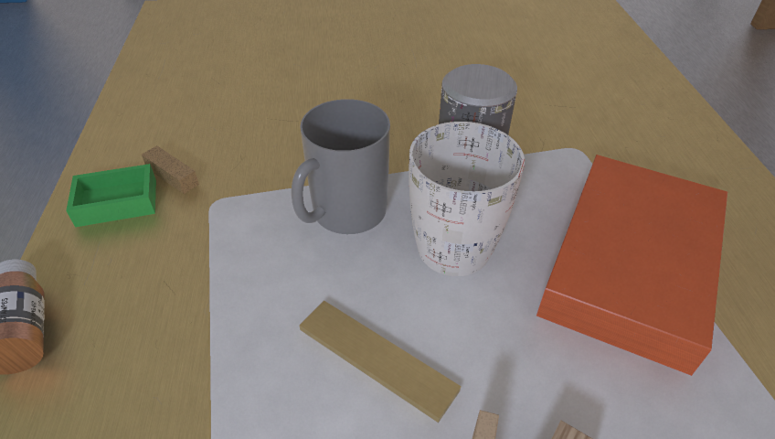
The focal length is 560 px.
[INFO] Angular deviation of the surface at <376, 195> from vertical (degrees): 2
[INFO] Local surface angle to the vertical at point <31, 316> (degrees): 29
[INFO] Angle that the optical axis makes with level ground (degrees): 45
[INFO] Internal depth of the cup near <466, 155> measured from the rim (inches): 4.1
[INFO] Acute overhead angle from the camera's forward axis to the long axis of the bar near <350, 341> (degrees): 55
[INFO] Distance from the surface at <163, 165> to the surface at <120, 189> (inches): 1.9
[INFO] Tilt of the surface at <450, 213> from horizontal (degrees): 88
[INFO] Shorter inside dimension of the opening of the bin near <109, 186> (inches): 1.6
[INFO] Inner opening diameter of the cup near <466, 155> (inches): 3.3
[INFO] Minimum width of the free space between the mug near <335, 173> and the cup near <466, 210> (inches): 1.1
